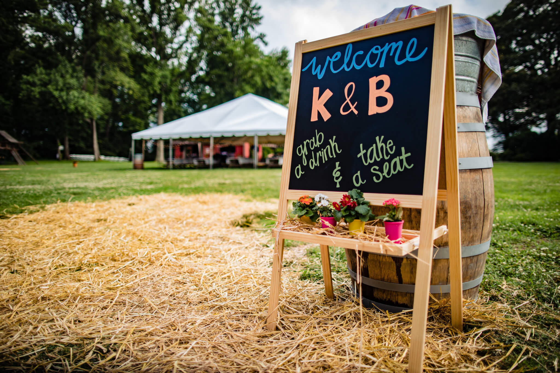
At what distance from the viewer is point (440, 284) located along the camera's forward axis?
1.82 meters

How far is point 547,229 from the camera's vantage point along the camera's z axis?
145 inches

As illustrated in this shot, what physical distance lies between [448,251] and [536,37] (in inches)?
1378

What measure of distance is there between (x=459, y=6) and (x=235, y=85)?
109ft

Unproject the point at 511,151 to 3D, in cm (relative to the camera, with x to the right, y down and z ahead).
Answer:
(1977, -297, 2447)

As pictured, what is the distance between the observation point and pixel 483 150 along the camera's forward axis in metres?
1.85

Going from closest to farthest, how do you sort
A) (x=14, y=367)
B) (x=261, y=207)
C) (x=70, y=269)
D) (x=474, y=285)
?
(x=14, y=367)
(x=474, y=285)
(x=70, y=269)
(x=261, y=207)

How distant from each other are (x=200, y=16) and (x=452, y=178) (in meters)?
37.3

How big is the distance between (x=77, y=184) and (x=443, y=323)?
33.6 ft

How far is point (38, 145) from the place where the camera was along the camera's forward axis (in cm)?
3259

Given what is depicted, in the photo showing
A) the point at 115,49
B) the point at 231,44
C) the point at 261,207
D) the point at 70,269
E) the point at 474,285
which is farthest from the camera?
the point at 231,44

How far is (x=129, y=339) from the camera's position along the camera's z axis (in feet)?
5.43

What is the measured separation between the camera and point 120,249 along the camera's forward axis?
3.13 meters

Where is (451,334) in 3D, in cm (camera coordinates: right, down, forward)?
(100, 87, 168)

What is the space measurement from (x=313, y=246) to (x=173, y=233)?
1.85 m

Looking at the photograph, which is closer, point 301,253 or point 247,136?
point 301,253

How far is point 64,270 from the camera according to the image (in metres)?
2.62

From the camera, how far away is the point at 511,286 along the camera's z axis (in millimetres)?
2254

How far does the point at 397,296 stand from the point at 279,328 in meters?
0.78

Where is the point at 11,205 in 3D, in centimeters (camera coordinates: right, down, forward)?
(-471, 34, 502)

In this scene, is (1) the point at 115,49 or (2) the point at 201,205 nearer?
(2) the point at 201,205

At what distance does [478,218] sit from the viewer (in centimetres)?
181

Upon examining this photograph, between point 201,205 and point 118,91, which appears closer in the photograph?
point 201,205
